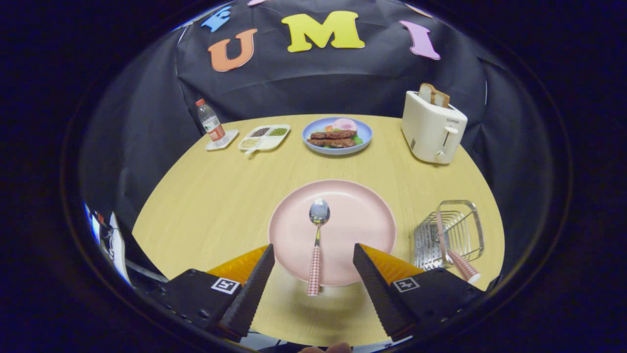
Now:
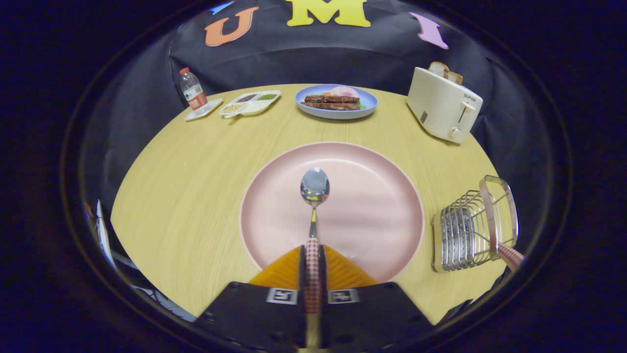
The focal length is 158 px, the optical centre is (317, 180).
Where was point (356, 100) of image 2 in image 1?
[354, 134]
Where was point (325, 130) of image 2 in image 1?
[327, 165]
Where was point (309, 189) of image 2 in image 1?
[315, 215]
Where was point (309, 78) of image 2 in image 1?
[314, 108]
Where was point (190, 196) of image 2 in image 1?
[224, 219]
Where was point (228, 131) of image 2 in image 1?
[248, 165]
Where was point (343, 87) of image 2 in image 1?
[343, 119]
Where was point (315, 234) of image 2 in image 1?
[318, 245]
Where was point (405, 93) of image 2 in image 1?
[400, 116]
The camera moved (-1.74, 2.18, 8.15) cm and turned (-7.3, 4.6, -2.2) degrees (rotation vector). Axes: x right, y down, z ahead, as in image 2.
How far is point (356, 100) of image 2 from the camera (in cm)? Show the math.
In image 1: (354, 134)
Lens distortion: too large to triangulate
Depth by eye ≈ 32.4 cm
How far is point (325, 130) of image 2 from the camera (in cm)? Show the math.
In image 1: (327, 165)
Lens distortion: too large to triangulate
Depth by eye ≈ 28.5 cm
